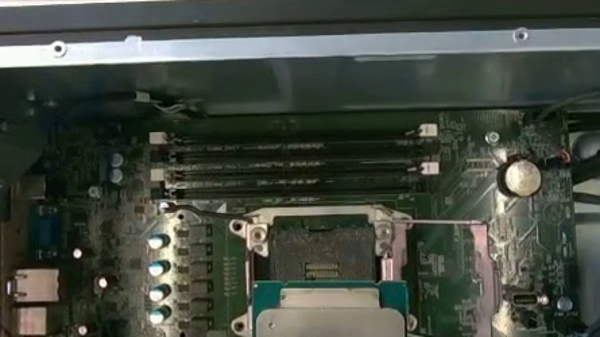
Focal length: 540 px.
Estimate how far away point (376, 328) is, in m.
0.152
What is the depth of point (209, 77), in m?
0.236
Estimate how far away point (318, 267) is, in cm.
29.8
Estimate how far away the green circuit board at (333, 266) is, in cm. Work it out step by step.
True size ≈ 28.2 cm
Edge pixels: (58, 266), (575, 266)
Size in the image = 575 − 58 = 517 px
Depth = focal length × true size / size in the image = 540 × 28.2 / 517 = 29.5 cm
